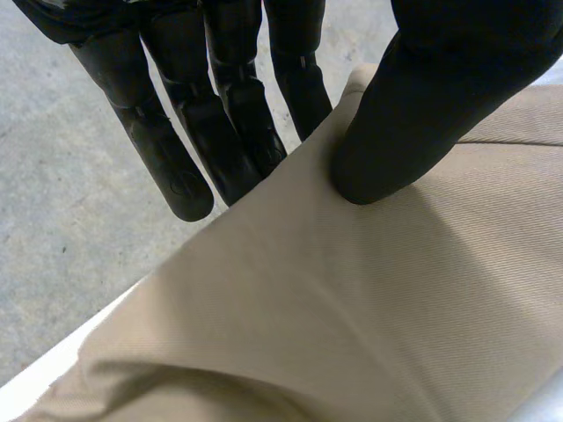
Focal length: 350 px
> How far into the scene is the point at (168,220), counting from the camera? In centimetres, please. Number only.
54
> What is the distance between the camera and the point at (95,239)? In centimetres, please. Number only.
49
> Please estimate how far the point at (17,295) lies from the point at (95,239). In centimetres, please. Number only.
12
